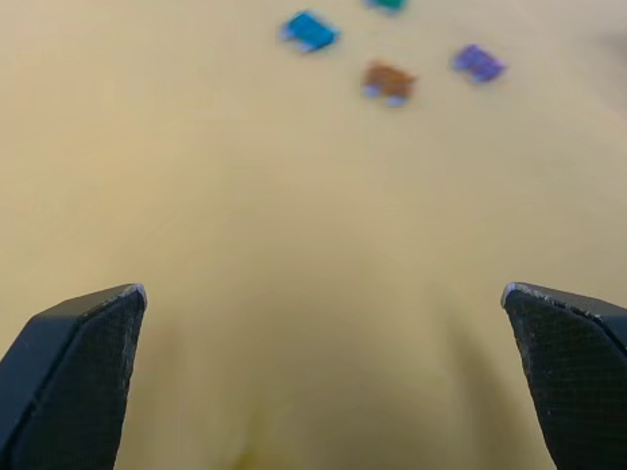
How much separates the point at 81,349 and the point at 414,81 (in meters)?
0.186

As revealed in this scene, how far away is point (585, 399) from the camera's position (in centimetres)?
8.0

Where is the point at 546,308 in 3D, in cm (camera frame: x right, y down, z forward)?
(3.9, 1.2, 9.1)

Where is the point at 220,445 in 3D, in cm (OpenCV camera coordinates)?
(-2.1, 4.6, 11.3)

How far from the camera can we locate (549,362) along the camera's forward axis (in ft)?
0.297

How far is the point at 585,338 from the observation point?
79 millimetres

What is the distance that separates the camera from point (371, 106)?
8.16 inches

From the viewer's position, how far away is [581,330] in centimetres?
8.0

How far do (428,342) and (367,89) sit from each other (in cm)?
11.4

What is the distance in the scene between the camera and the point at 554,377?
8.9cm

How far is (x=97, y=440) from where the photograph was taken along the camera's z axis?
0.075 meters

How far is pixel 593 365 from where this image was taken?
7.7 centimetres

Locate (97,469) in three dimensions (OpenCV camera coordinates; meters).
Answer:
(-0.032, 0.035, 0.075)

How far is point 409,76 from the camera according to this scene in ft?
0.723
